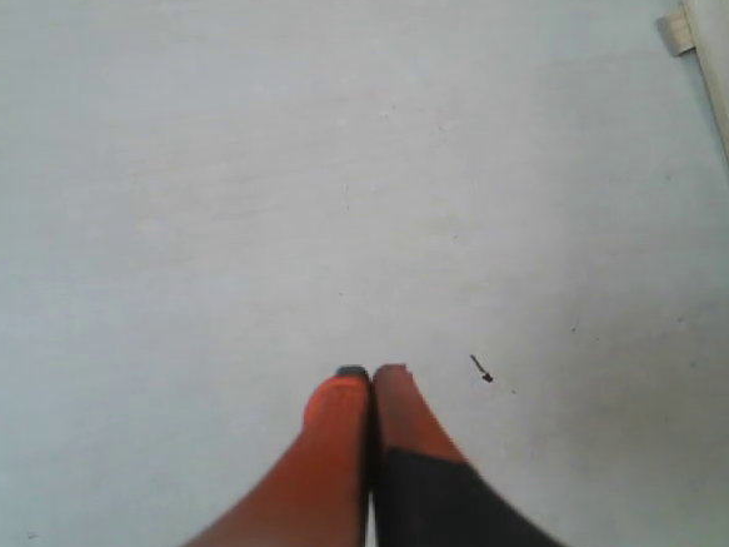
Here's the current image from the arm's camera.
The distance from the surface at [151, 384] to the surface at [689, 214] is 22.9 cm.
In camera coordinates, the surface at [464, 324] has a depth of 24.5 cm.
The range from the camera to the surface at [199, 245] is 22.9 cm.
